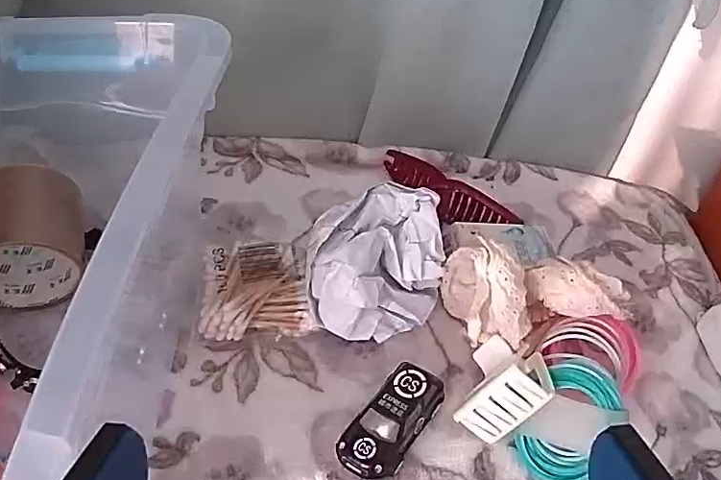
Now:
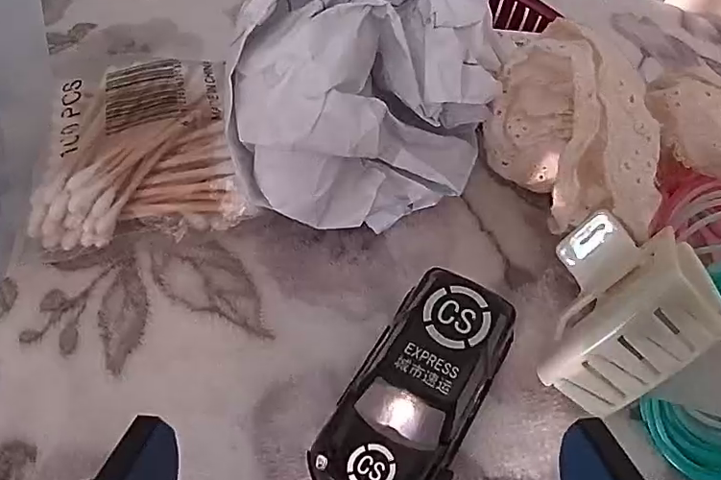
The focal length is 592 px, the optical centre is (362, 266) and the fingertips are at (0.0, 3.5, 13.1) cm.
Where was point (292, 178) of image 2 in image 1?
[337, 315]
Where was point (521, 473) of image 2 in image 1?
[441, 464]
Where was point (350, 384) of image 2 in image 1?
[358, 413]
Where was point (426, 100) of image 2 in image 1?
[404, 278]
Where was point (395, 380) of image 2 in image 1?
[376, 409]
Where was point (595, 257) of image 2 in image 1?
[491, 360]
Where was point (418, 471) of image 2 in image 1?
[386, 452]
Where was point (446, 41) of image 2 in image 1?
[414, 250]
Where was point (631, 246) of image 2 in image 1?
[509, 353]
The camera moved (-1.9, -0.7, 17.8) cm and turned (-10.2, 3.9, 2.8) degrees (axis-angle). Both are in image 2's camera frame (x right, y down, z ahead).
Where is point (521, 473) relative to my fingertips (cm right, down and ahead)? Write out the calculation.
Same point in image 1: (441, 464)
Lens distortion: noticeable, but triangulation still works here
With the camera's turn undone = (441, 464) rotated by (10.2, -3.9, -2.8) degrees = (404, 348)
Disparity in y = 348 - 473 = -125 px
Pixels from centre = 348 - 266 = 82 px
Depth = (focal length × move down - pixels from centre × move ahead) / disparity = (592 × (-0.7) - 82 × 17.8) / (-125) = (-414.4 - 1459.6) / (-125) = -1874 / (-125) = 15.0 cm
Right of the camera ≈ 4.3 cm
Down from the camera ≈ 5.6 cm
From the fingertips = (right, down, depth) - fingertips = (4.3, 5.6, 15.0) - (0.0, 3.5, 13.1) = (4.3, 2.1, 1.9) cm
Between the fingers? no
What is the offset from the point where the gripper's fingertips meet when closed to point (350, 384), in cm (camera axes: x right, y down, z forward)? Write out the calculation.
Same point in image 1: (358, 413)
Lens distortion: small
With the camera's turn undone = (358, 413) rotated by (10.2, -3.9, -2.8) degrees = (323, 306)
Disparity in y = 306 - 384 = -78 px
Pixels from centre = 306 - 266 = 40 px
Depth = (focal length × move down - pixels from centre × move ahead) / disparity = (592 × (-0.7) - 40 × 17.8) / (-78) = (-414.4 - 712) / (-78) = -1126.4 / (-78) = 14.4 cm
Right of the camera = (x - centre x) × depth / focal length = (350 - 362) × 14.4 / 592 = -0.3 cm
Down from the camera = (y - centre y) × depth / focal length = (384 - 266) × 14.4 / 592 = 2.9 cm
From the fingertips = (right, down, depth) - fingertips = (-0.3, 2.9, 14.4) - (0.0, 3.5, 13.1) = (-0.3, -0.6, 1.3) cm
Between the fingers? no
